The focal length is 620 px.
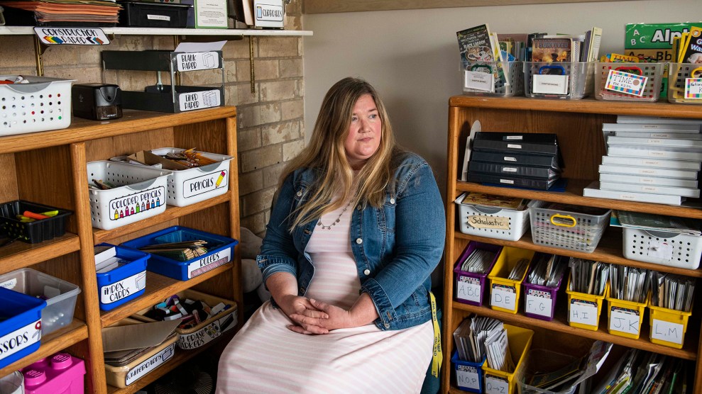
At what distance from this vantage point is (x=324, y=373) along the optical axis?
1642 mm

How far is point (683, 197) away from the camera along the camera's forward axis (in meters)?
1.95

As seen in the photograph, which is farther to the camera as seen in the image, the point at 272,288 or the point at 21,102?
the point at 272,288

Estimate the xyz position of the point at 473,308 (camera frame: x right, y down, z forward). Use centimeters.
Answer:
(45, 41, 229)

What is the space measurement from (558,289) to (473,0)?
1.12m

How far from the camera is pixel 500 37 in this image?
221 cm

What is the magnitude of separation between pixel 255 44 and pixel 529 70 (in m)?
1.15

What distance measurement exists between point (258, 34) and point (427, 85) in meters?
0.72

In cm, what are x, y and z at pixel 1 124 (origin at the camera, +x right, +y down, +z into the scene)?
(-81, -17, 144)

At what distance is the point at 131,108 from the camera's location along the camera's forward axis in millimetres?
1974

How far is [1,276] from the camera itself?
1.70m

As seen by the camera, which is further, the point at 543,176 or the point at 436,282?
the point at 436,282

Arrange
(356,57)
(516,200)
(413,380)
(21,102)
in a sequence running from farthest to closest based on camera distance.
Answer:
(356,57) → (516,200) → (413,380) → (21,102)

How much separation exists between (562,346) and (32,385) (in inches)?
74.5

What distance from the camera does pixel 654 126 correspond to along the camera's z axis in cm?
193

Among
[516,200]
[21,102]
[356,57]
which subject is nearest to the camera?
[21,102]

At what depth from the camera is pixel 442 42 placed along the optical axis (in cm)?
245

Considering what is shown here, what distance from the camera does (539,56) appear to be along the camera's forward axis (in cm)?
203

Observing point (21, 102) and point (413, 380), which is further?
point (413, 380)

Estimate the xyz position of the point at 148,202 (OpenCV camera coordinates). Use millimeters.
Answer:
(-602, 16, 1841)

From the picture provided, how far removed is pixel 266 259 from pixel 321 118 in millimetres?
517

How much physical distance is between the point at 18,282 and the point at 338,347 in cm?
93

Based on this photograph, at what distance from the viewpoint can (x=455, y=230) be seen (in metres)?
2.29
